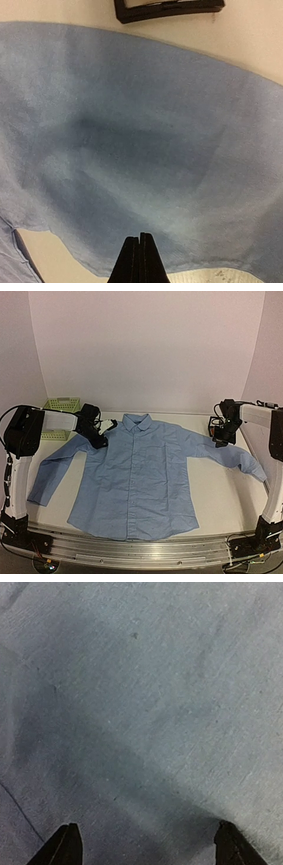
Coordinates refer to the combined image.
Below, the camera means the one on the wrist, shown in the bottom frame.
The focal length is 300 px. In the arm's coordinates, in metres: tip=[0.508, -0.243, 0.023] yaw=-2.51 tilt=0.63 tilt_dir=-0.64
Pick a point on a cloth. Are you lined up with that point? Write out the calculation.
Cloth: pixel (164, 673)
Spot straight below the gripper: (151, 834)
Offset right in the image: about 0.005 m
Offset up in the image: about 0.058 m
Image right, in the arm's axes = (cos(yaw), sin(yaw)) = (cos(-2.51), sin(-2.51)) = (-0.807, -0.590)
Image up, in the arm's axes = (-sin(yaw), cos(yaw)) = (0.590, -0.807)
Move = offset right * image right + offset up * image up = 0.005 * (-0.807, -0.590) + 0.058 * (0.590, -0.807) = (0.030, -0.050) m
New position = tip + move = (0.508, -0.243) + (0.030, -0.050) = (0.538, -0.293) m
Distance to move = sqrt(0.030^2 + (-0.050)^2) = 0.058 m
Lined up (within 0.02 m)? 0.058 >= 0.02, so no
